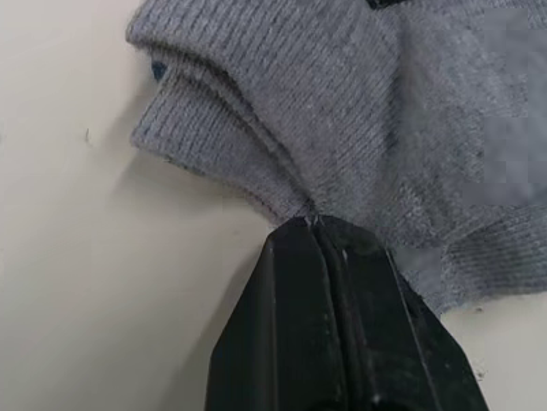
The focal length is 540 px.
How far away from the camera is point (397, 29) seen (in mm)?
98

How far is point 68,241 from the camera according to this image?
0.344 ft

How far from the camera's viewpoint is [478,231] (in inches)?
3.67

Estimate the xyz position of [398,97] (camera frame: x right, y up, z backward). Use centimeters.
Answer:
(2.3, 2.0, -9.8)

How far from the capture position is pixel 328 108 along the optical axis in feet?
0.31

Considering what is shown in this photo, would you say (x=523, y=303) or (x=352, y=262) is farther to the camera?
(x=523, y=303)

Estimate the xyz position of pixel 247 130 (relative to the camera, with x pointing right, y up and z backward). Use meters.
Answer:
(-0.004, 0.013, -0.091)

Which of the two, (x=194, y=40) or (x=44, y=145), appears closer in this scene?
(x=194, y=40)

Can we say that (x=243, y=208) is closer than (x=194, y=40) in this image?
No

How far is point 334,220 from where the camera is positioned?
85mm

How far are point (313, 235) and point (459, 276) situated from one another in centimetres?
3.3

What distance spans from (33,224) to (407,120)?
74 millimetres

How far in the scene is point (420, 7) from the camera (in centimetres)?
10.1

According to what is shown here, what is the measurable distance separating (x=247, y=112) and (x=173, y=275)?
0.117 feet

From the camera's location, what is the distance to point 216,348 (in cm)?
6.9

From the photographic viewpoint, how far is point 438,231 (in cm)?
9.2

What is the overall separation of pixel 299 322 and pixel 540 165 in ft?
0.18

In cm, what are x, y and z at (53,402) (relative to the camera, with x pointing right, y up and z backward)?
(-3.9, -3.4, -9.5)

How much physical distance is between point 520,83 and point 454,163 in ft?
0.08

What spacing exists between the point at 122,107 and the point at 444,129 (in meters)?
0.07

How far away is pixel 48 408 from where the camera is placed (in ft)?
0.31
